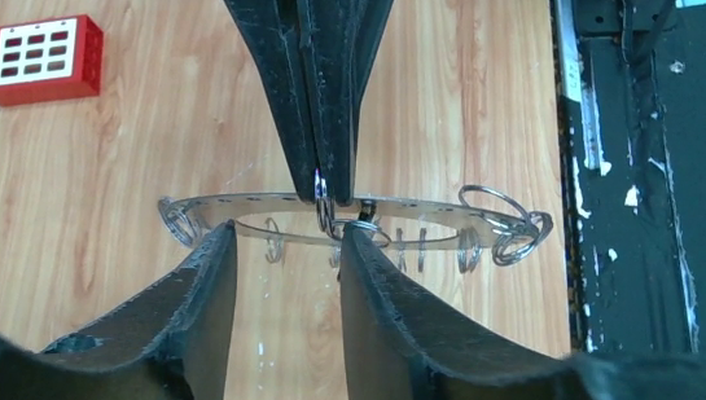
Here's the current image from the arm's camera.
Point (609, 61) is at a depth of 0.443 metres.
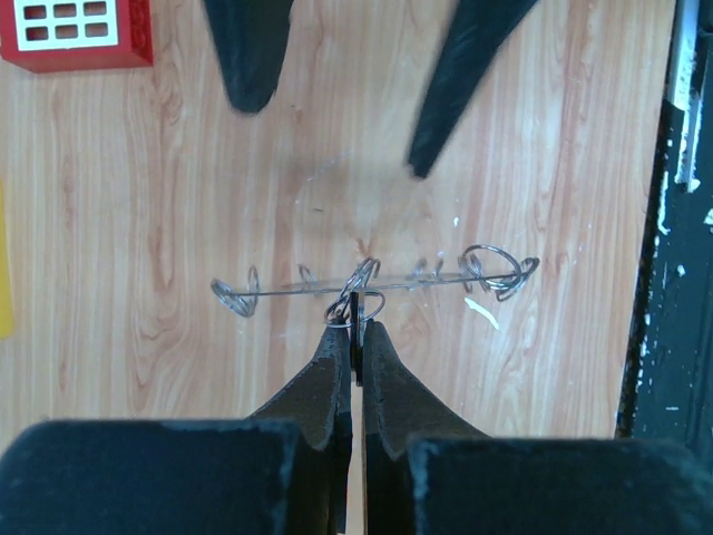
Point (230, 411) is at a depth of 0.386 metres.
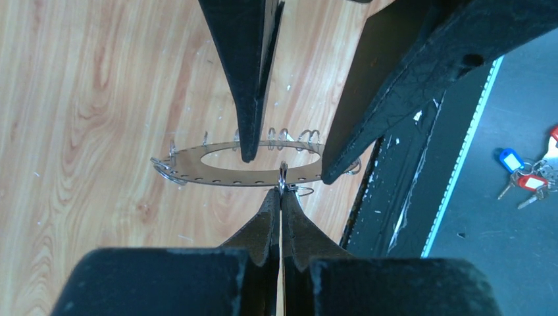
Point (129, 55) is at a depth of 0.343 metres.
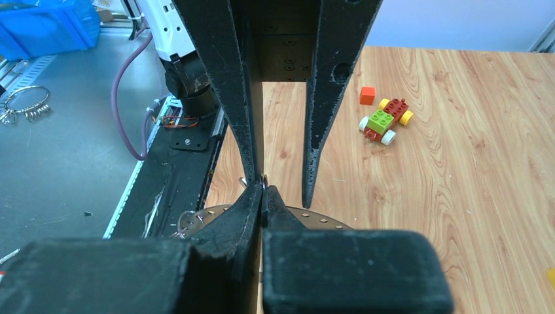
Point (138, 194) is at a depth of 0.461 metres.
